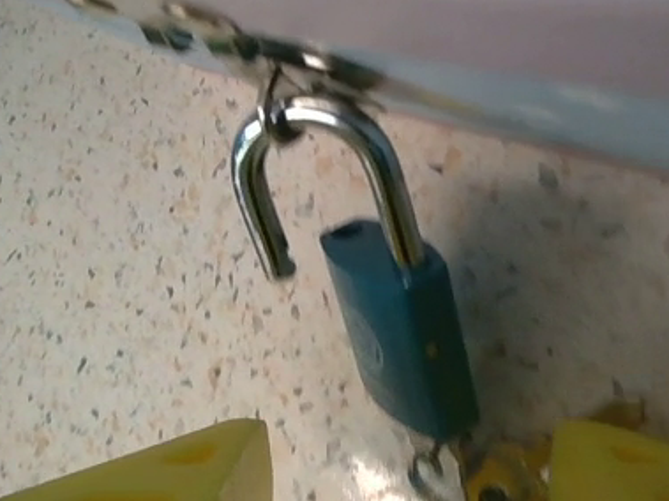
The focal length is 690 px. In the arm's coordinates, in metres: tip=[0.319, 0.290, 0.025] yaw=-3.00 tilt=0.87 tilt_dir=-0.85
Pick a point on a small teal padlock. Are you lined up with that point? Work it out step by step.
Small teal padlock: pixel (390, 277)
Spot straight below the gripper: (427, 450)
Error right in the picture ≈ 0.004 m
Error up in the picture ≈ 0.023 m
Picture right, in the arm's axes = (cos(yaw), sin(yaw)) = (cos(-3.00), sin(-3.00)) = (-0.990, -0.141)
Picture up, in the arm's axes = (-sin(yaw), cos(yaw)) = (0.141, -0.990)
Move = error right * picture right + error up * picture up = 0.004 * (-0.990, -0.141) + 0.023 * (0.141, -0.990) = (-0.001, -0.023) m
New position = tip + move = (0.319, 0.290) + (-0.001, -0.023) = (0.318, 0.267) m
Length of the move = sqrt((-0.001)^2 + (-0.023)^2) = 0.023 m
Lined up (within 0.02 m)? 0.023 >= 0.02, so no
